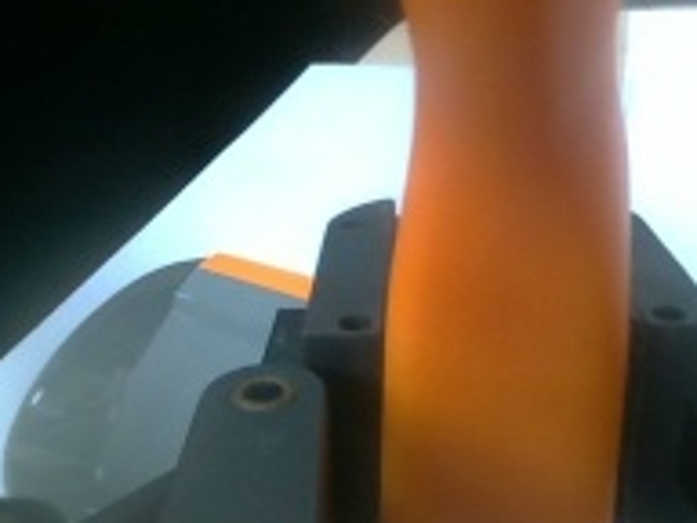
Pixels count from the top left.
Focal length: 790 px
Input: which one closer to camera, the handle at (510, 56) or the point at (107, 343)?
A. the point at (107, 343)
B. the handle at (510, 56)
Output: B
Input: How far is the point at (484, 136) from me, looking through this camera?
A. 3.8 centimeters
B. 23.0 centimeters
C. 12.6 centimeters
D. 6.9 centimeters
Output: D
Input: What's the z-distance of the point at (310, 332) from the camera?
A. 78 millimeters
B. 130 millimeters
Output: A
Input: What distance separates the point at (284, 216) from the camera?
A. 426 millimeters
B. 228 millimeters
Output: A
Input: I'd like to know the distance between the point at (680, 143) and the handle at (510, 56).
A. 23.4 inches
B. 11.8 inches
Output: B
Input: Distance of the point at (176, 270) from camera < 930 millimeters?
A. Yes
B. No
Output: A
